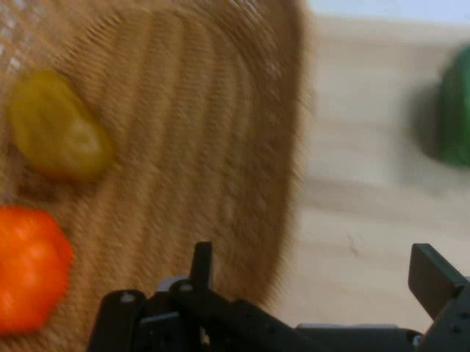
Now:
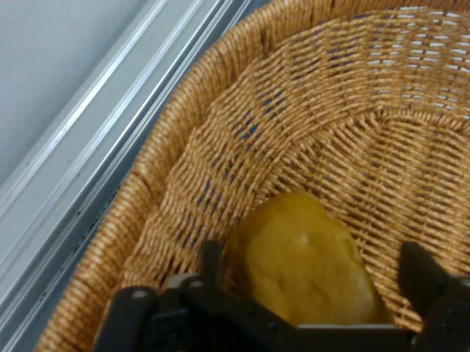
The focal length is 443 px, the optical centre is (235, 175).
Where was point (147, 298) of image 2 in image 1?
on the gripper
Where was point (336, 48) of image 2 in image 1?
out of view
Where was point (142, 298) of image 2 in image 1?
on the gripper
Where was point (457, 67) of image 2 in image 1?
out of view
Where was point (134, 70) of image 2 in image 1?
out of view
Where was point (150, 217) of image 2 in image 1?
out of view
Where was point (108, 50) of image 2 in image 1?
out of view
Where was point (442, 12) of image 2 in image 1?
out of view
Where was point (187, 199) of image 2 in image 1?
out of view
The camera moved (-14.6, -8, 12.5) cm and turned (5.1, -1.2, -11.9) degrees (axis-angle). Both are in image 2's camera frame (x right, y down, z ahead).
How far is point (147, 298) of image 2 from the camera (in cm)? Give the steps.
Match in image 1: it moves with the camera, so can't triangulate
Estimated depth ≈ 12.2 cm
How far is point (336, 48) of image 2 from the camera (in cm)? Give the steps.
Match in image 1: out of view, so can't triangulate
Estimated depth ≈ 24.5 cm
